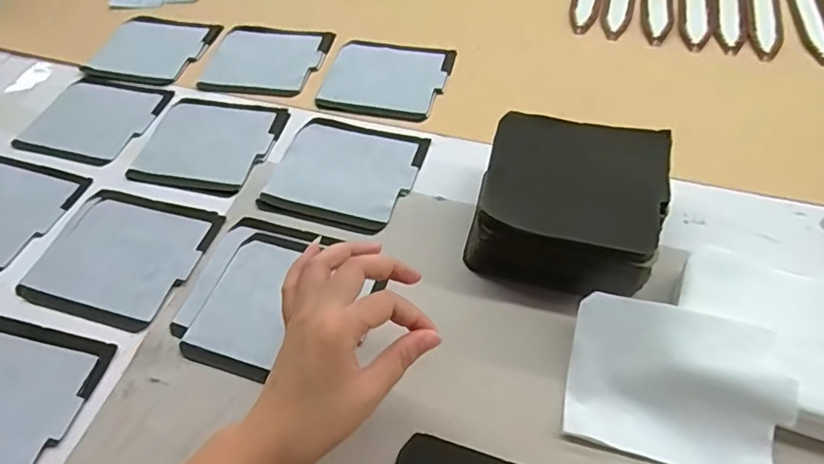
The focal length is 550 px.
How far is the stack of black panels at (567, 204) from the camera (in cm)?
45.5
